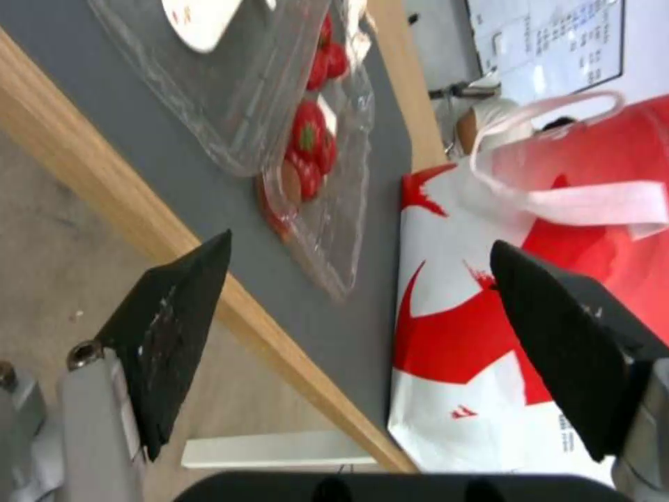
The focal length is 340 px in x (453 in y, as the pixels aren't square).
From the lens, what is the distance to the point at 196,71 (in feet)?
0.613

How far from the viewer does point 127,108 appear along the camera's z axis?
15.2 centimetres

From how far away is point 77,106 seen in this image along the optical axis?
0.440ft

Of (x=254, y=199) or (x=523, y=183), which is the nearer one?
(x=254, y=199)

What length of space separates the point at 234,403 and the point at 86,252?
21.55 inches

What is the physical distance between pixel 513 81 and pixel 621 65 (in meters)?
0.778

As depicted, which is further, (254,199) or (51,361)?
(51,361)

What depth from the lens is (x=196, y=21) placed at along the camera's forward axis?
0.603 feet

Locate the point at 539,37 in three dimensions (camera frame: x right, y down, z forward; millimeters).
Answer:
(1713, -1347, 2796)

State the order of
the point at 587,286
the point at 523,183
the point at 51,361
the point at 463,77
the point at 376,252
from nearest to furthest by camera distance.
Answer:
the point at 587,286 < the point at 523,183 < the point at 376,252 < the point at 51,361 < the point at 463,77

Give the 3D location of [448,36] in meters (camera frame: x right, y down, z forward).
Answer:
(1.076, -1.514, 3.147)

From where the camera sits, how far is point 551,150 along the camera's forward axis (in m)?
0.324

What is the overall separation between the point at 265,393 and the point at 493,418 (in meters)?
1.057

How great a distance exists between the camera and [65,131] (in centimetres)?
13.1

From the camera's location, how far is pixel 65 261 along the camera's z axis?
0.752 meters

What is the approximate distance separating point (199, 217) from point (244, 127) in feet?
0.185

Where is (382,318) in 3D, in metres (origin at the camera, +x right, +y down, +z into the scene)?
(0.055, 0.053, 0.375)

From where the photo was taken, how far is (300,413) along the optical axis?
140.8 centimetres

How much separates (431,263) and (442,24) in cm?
326.7

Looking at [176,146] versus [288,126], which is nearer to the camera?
[176,146]

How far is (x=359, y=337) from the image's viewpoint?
0.321m

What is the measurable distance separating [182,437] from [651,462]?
3.436 feet

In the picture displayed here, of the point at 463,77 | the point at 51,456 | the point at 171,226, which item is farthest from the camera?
the point at 463,77
